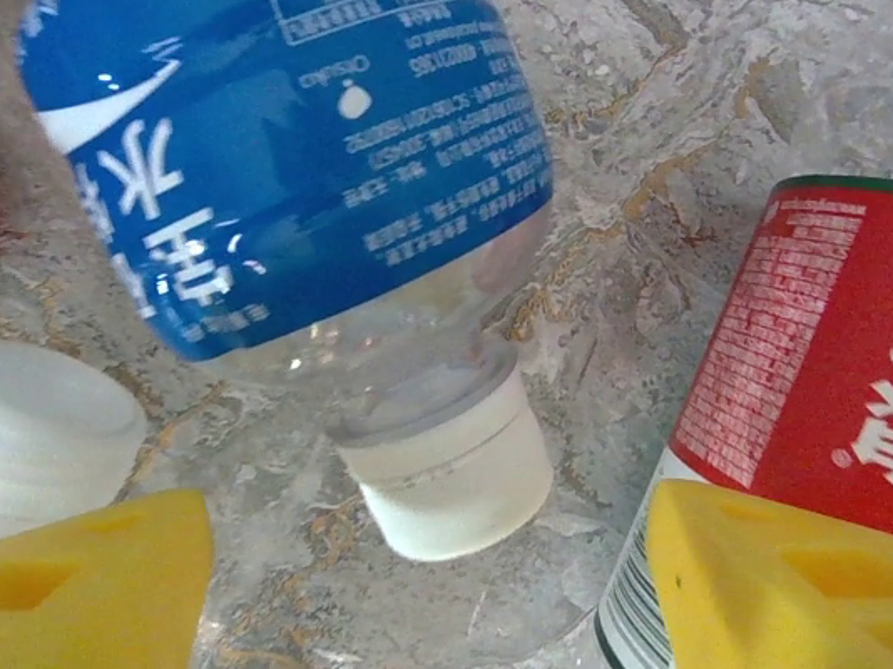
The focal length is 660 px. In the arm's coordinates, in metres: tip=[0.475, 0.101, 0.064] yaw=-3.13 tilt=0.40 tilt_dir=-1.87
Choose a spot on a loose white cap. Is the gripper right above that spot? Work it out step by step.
Loose white cap: at (10, 428)
Where the gripper would land: (427, 508)
Error right in the image ≈ -0.059 m
Error up in the image ≈ 0.015 m
Image right, in the arm's axes = (cos(yaw), sin(yaw)) = (cos(-3.13), sin(-3.13)) = (-1.000, -0.012)
Image up, in the arm's axes = (-sin(yaw), cos(yaw)) = (0.012, -1.000)
Move = error right * image right + error up * image up = -0.059 * (-1.000, -0.012) + 0.015 * (0.012, -1.000) = (0.059, -0.014) m
Goal = tip + move = (0.475, 0.101) + (0.059, -0.014) = (0.534, 0.087) m
Length of the move = sqrt(0.059^2 + (-0.014)^2) = 0.061 m
Lined up (within 0.02 m)? 0.061 >= 0.02, so no
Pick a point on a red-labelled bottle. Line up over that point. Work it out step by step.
Red-labelled bottle: at (847, 350)
Where the gripper would land: (427, 508)
Error right in the image ≈ 0.055 m
Error up in the image ≈ 0.023 m
Image right, in the arm's axes = (cos(yaw), sin(yaw)) = (cos(-3.13), sin(-3.13)) = (-1.000, -0.012)
Image up, in the arm's axes = (-sin(yaw), cos(yaw)) = (0.012, -1.000)
Move = error right * image right + error up * image up = 0.055 * (-1.000, -0.012) + 0.023 * (0.012, -1.000) = (-0.055, -0.024) m
Goal = tip + move = (0.475, 0.101) + (-0.055, -0.024) = (0.420, 0.077) m
Length of the move = sqrt((-0.055)^2 + (-0.024)^2) = 0.060 m
Lined up before the move (within 0.02 m)? 0.060 >= 0.02, so no
